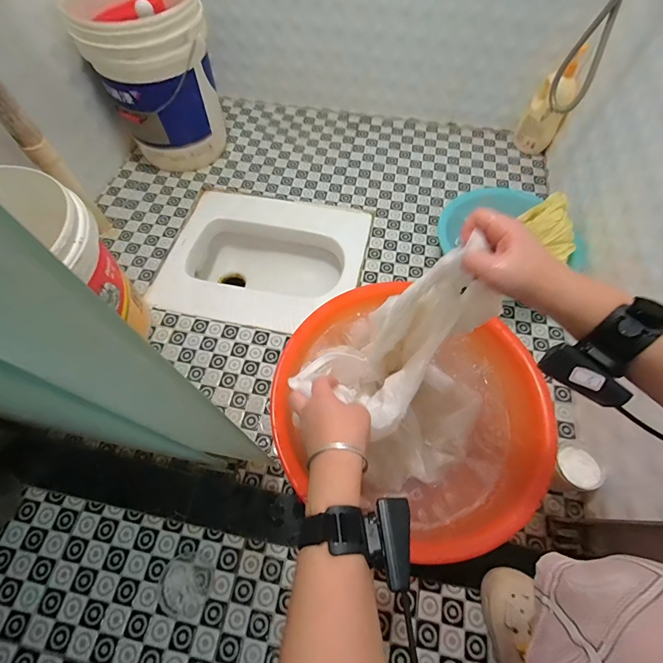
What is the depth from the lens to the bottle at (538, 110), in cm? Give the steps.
Edge pixels: (586, 43), (526, 155)
Physical span across the line of sight ≈ 31.8 cm
Span in pixels = √((586 - 526)² + (155 - 43)²) = 127 px
Focal length ≈ 350 px
Distance = focal length × physical span / span in pixels = 350 × 31.8 / 127 = 87.6 cm
